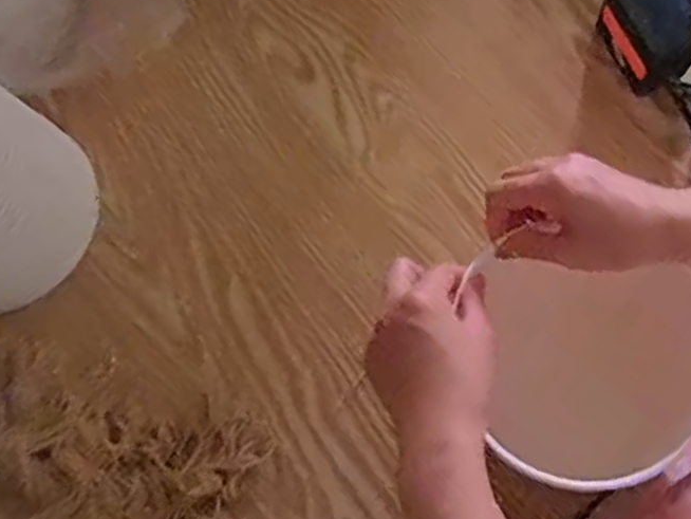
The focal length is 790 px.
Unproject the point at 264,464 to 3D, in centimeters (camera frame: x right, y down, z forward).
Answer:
(-5.6, 14.7, 61.2)

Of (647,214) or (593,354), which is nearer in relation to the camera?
(647,214)

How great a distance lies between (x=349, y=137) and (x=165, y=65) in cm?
16.4

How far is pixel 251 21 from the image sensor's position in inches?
26.77

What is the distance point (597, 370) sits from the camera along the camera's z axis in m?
0.625

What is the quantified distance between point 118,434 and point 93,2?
341 millimetres

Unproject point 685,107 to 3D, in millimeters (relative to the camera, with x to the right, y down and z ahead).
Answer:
(272, -121, 601)

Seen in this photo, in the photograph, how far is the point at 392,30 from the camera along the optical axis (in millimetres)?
683

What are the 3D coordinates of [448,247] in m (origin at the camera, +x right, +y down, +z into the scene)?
(0.082, -0.009, 0.631)

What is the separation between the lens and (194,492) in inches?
23.73

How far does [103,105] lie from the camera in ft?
2.208

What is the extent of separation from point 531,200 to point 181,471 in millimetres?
321

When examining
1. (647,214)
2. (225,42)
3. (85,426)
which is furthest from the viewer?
(225,42)

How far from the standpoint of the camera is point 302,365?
24.94 inches

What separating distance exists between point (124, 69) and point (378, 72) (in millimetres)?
209

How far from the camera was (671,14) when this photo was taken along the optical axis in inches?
23.20

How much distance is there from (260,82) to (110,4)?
0.447ft

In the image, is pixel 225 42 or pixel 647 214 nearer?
pixel 647 214

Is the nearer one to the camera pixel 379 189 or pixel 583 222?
pixel 583 222

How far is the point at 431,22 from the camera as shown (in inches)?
26.83

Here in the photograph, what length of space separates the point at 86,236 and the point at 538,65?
0.398 m

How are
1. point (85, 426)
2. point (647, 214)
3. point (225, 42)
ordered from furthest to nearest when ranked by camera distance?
1. point (225, 42)
2. point (85, 426)
3. point (647, 214)

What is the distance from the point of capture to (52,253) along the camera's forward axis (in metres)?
0.642
